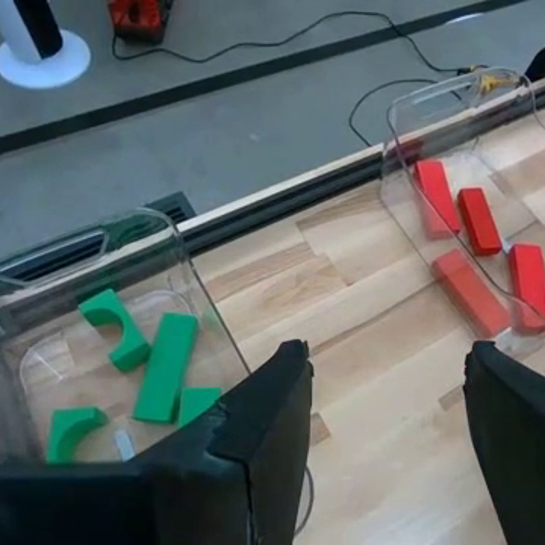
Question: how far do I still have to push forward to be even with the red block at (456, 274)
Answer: Looks like 13.8 in.

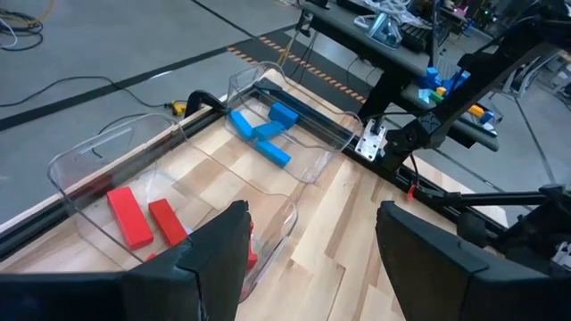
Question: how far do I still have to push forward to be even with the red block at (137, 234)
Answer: Looks like 8.6 in.

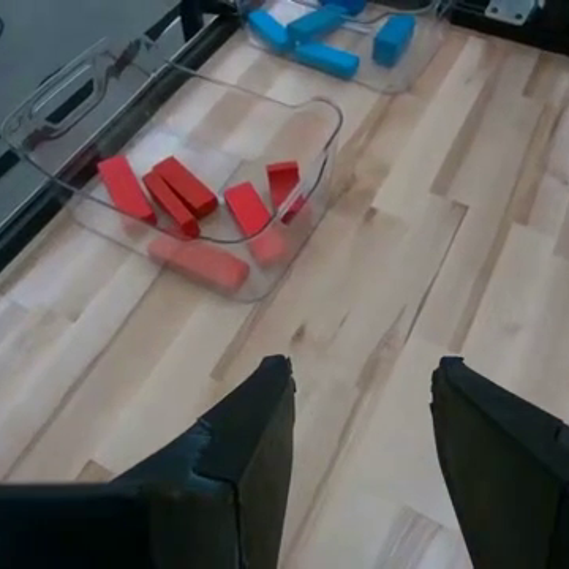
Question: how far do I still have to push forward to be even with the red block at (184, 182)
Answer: Looks like 16.1 in.

